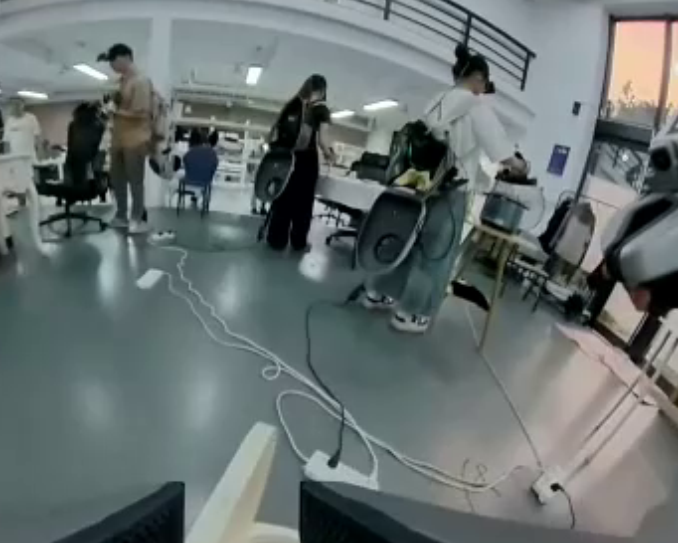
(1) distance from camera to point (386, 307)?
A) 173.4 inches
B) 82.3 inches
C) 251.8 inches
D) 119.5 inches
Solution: B) 82.3 inches
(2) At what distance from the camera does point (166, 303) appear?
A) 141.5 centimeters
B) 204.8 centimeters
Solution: A) 141.5 centimeters
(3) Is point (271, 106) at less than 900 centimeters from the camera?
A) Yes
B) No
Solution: A) Yes
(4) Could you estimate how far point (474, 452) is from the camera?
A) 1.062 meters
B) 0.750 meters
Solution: A) 1.062 meters
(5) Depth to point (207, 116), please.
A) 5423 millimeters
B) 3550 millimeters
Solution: A) 5423 millimeters
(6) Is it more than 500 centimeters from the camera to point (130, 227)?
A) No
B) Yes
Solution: A) No
